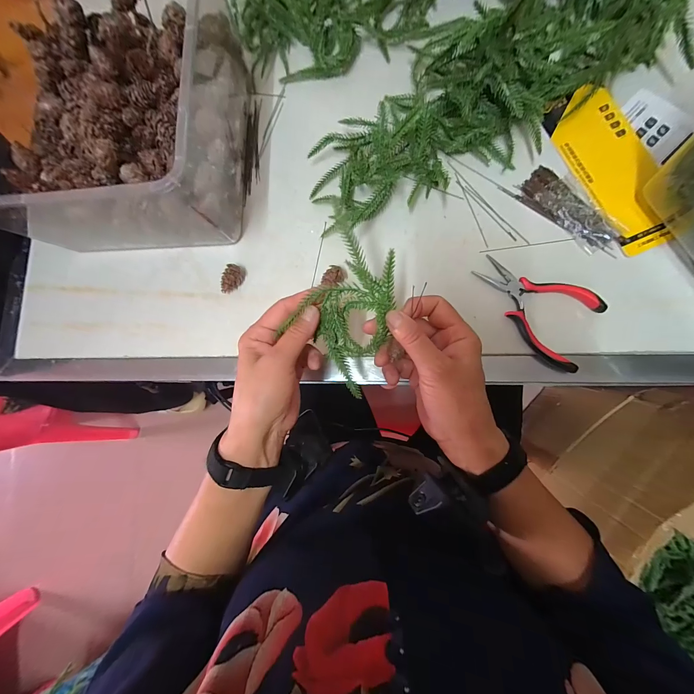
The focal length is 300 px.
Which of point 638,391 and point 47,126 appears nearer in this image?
point 47,126

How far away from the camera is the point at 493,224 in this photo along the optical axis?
0.345 meters

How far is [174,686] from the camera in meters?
0.185

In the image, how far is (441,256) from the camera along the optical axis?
349mm

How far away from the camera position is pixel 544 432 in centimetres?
81.0

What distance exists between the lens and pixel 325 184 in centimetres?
37.2

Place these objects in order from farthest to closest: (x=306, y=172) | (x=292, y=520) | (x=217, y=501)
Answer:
1. (x=306, y=172)
2. (x=292, y=520)
3. (x=217, y=501)

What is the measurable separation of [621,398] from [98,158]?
1085 millimetres

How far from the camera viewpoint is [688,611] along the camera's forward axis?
26.73 inches

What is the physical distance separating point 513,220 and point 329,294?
0.801 feet

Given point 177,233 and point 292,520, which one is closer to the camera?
point 292,520

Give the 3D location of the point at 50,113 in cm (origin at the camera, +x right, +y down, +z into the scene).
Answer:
(-35.6, -28.0, 36.0)

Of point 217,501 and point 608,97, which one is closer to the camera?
point 217,501

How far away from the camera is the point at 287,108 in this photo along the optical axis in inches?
15.61

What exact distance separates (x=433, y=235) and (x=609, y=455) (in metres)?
0.677

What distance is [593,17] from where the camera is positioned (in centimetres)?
33.3

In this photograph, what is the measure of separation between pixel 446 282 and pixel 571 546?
264 mm

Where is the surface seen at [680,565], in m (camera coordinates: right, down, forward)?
(0.784, 0.514, 0.705)

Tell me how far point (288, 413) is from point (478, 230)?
292 mm

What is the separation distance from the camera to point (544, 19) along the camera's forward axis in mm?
353

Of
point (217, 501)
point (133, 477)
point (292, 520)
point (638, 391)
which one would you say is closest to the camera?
point (217, 501)

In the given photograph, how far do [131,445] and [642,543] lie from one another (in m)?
2.280

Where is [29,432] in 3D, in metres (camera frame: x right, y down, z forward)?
(-0.922, 0.249, 0.870)
